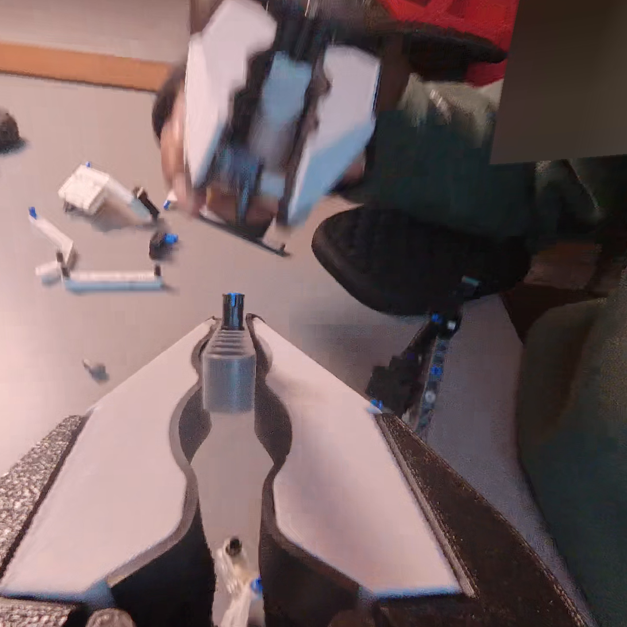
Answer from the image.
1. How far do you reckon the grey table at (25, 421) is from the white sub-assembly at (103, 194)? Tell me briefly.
It's about 20.9 cm.
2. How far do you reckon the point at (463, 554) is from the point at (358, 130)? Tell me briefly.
It's about 15.5 cm.
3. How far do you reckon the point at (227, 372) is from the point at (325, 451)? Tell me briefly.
It's about 2.4 cm.
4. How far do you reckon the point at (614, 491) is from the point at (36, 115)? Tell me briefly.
It's about 60.6 cm.
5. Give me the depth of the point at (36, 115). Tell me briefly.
Close to 50.4 cm.
